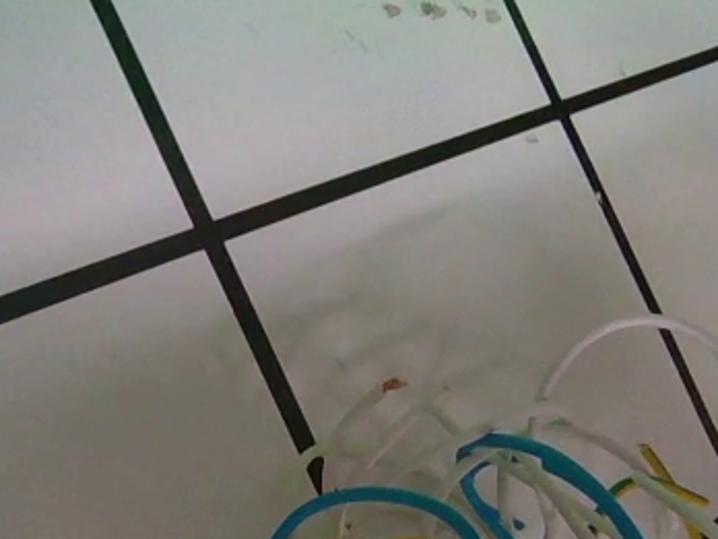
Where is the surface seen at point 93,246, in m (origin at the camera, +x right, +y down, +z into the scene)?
(-0.042, -0.004, 0.125)

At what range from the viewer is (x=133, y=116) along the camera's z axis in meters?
0.136

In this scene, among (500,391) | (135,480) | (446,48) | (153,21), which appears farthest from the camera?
(446,48)

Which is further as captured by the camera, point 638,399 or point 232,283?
point 638,399

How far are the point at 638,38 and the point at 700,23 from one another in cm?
3.0

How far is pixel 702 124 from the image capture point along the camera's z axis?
23.2 cm

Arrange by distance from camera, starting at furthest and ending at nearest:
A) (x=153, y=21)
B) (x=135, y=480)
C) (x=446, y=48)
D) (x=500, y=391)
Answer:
(x=446, y=48)
(x=500, y=391)
(x=153, y=21)
(x=135, y=480)

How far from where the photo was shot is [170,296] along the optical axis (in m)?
0.130

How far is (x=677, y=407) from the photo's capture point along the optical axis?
19.3 cm

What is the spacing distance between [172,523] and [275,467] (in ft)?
0.066

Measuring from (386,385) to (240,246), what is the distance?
0.120 feet

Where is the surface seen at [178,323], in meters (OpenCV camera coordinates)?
(-0.029, 0.009, 0.129)

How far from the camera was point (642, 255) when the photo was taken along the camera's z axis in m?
0.202

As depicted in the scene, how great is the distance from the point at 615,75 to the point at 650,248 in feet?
0.147

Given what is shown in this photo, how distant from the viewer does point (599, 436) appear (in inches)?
6.74

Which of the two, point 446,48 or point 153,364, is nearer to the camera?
point 153,364

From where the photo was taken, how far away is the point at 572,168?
0.646 ft

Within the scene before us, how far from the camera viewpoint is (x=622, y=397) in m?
0.184

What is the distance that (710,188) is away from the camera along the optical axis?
0.225m

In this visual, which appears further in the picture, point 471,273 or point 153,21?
point 471,273

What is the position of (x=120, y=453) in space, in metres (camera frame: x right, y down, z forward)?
(-0.036, 0.028, 0.118)

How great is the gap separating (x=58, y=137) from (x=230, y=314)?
0.130ft

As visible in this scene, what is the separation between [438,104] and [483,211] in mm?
24
